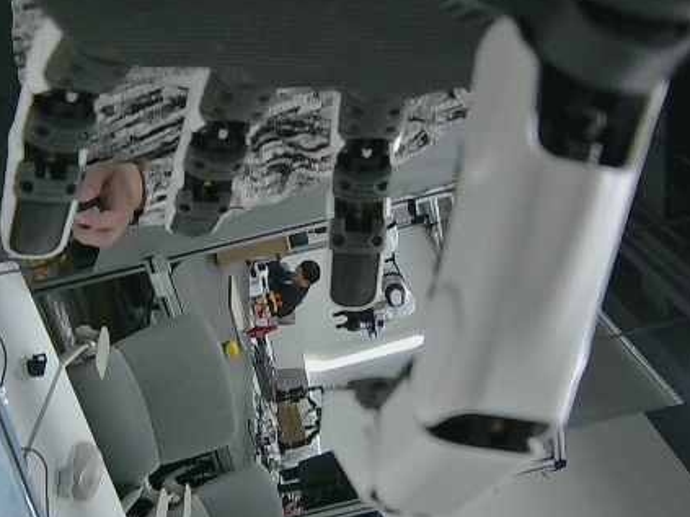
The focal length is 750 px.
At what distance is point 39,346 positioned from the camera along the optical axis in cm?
104.6

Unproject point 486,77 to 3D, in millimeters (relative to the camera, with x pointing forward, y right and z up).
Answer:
(68, 12, 16)

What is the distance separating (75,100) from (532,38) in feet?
0.447

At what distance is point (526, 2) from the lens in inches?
2.46

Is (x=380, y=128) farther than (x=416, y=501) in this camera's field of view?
Yes

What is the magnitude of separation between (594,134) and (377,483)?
0.050 meters

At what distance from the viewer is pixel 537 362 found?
0.076m

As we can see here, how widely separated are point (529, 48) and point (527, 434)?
1.59 inches

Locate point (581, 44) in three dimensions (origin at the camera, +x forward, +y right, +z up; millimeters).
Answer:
(59, 18, 16)

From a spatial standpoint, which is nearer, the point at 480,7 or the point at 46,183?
the point at 480,7

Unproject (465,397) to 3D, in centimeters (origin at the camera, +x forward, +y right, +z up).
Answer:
(7.8, 1.2, -1.4)

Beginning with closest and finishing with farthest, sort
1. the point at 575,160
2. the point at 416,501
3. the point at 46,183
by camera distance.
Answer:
the point at 575,160 → the point at 416,501 → the point at 46,183

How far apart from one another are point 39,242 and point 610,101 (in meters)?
0.166

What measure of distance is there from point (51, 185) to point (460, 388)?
5.78 inches

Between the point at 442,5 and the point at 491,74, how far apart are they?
0.012m

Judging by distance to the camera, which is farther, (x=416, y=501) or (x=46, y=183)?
(x=46, y=183)

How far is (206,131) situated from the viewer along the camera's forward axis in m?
0.200

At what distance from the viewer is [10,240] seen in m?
0.194

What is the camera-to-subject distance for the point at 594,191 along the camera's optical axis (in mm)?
67

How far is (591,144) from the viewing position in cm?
6.6

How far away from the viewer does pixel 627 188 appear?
69 mm

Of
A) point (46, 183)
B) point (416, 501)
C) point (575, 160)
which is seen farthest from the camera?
point (46, 183)

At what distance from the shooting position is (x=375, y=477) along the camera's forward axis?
3.62 inches
